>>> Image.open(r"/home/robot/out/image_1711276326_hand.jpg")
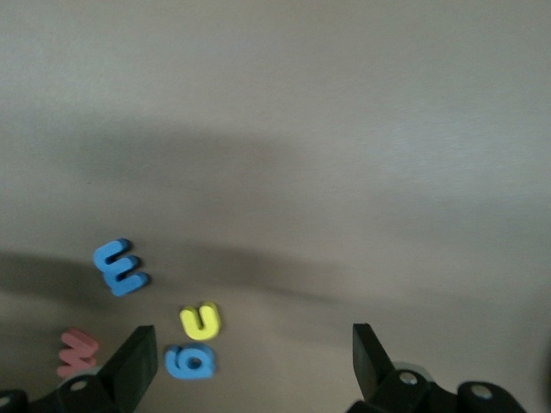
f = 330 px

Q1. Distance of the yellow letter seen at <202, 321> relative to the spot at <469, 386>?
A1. 182 millimetres

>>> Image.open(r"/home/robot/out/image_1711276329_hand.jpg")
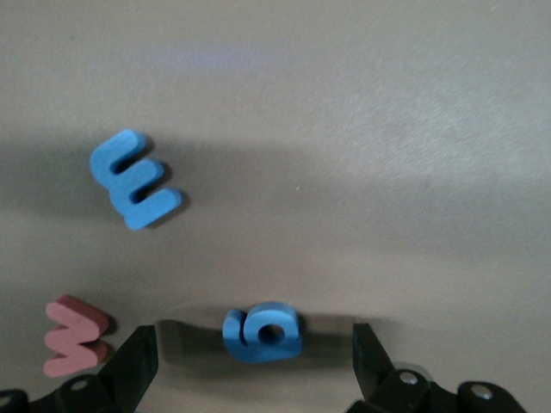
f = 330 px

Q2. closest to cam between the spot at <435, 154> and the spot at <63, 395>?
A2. the spot at <63, 395>

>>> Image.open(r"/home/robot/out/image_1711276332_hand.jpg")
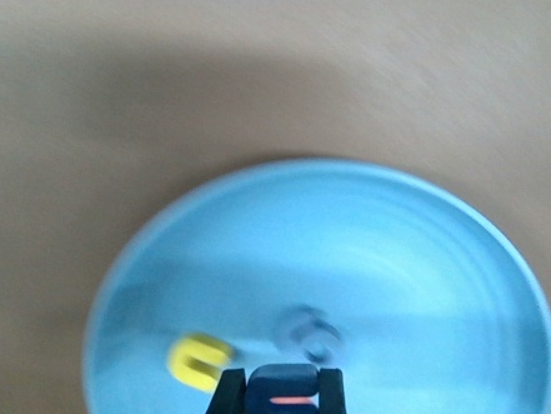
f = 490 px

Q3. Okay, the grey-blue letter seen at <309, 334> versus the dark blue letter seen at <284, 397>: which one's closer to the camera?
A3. the dark blue letter

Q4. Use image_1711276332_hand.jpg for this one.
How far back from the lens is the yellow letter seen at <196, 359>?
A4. 219 millimetres

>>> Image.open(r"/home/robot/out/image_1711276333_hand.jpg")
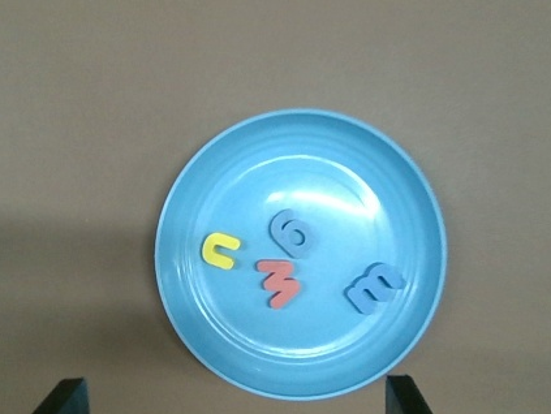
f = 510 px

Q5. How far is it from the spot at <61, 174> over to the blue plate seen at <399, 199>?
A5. 240 millimetres

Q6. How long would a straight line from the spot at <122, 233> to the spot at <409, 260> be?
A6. 205 millimetres

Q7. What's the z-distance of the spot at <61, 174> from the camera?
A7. 352 millimetres

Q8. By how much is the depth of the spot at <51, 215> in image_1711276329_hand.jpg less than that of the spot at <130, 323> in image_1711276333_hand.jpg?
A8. 214 millimetres

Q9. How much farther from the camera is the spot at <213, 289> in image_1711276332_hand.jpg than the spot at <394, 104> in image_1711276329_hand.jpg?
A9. 79 millimetres

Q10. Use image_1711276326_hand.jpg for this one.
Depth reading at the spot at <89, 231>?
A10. 232 millimetres

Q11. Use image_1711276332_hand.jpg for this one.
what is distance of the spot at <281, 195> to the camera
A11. 195 millimetres

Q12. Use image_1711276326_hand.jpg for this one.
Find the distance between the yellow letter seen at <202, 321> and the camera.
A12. 240 millimetres

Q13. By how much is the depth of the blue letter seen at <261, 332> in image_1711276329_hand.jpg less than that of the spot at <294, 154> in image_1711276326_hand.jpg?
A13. 70 millimetres

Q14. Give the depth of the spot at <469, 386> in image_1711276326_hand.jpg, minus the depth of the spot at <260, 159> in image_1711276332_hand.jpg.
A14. -104 millimetres

